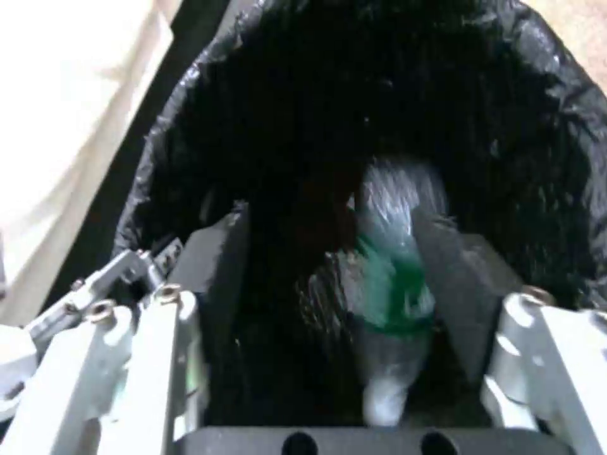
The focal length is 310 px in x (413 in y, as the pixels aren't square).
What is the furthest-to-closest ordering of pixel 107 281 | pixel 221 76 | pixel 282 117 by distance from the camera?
1. pixel 282 117
2. pixel 221 76
3. pixel 107 281

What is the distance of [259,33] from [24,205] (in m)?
0.380

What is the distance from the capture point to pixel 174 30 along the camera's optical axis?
0.633 meters

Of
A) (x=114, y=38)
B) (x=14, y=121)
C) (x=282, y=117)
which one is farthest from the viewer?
(x=114, y=38)

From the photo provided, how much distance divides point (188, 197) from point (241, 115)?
6.5cm

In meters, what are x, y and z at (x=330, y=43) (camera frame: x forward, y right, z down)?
(0.249, 0.022, -0.113)

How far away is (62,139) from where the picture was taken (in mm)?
432

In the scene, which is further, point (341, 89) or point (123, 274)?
point (341, 89)

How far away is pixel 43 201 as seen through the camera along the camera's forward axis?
16.24 inches

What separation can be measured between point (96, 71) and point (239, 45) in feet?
1.224

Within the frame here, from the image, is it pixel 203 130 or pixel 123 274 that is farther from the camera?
pixel 203 130

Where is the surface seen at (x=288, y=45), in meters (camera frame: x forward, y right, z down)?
(0.242, -0.012, -0.108)

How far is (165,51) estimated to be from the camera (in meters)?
0.575

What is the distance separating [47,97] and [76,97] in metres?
0.035

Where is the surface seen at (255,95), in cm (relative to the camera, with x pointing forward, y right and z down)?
(25.0, -3.9, -8.1)

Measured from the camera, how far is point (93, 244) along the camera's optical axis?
51.1 centimetres

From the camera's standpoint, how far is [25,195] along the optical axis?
0.397m

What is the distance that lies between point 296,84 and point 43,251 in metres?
0.406

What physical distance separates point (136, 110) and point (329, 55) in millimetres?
445

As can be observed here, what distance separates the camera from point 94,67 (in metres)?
0.464

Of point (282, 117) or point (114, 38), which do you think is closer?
point (282, 117)

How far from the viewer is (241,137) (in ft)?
0.847

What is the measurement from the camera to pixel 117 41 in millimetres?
492
